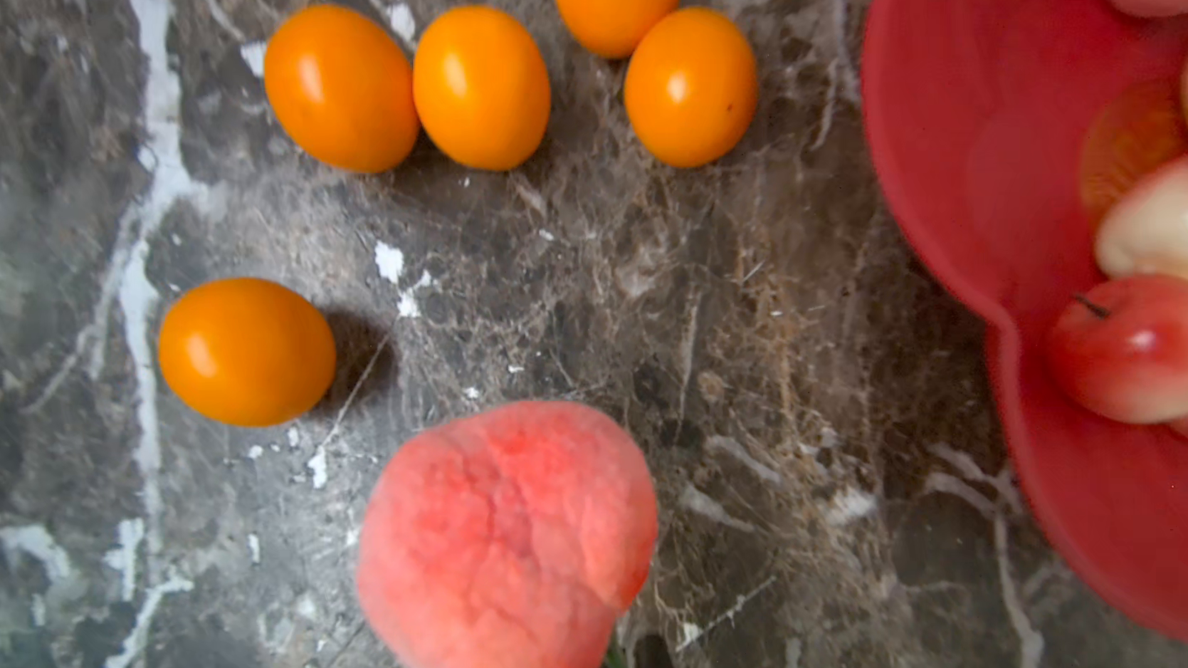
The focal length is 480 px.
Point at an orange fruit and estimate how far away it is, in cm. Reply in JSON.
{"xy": [482, 87], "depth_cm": 10.8}
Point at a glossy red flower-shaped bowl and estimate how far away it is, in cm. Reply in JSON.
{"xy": [999, 55], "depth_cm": 14.5}
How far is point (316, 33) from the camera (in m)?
0.105
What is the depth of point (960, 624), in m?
0.145
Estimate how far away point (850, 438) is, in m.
0.143
